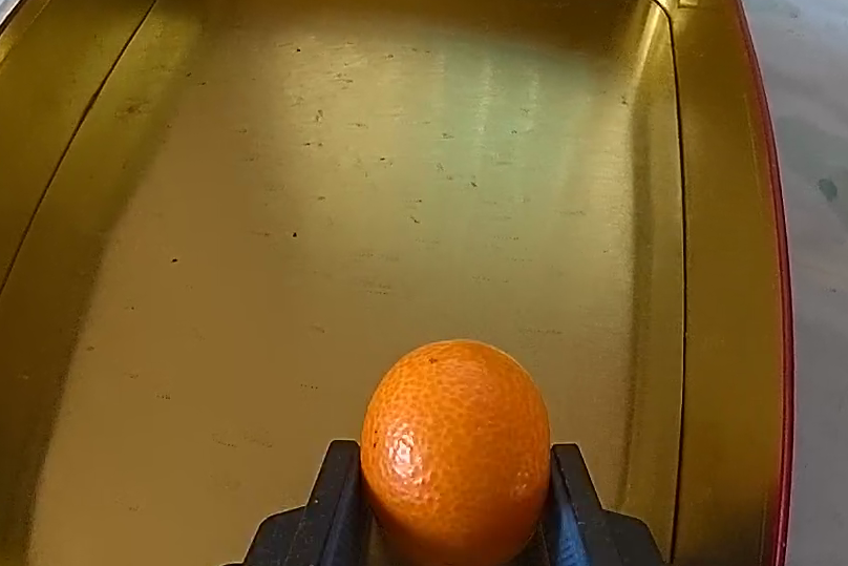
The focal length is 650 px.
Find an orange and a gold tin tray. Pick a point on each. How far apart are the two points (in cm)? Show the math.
Orange: pixel (457, 445), depth ~ 10.0 cm
Gold tin tray: pixel (340, 100), depth ~ 17.5 cm
Gap in the image plane ~ 8.5 cm
Depth gap = 17.5 - 10.0 = 7.5 cm
Straight-line distance = sqrt(gap in the image plane**2 + depth gap**2) = sqrt(8.5**2 + 7.5**2) = 11.3 cm
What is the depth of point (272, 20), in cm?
18.7
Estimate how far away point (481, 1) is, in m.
0.198
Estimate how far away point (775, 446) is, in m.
0.095
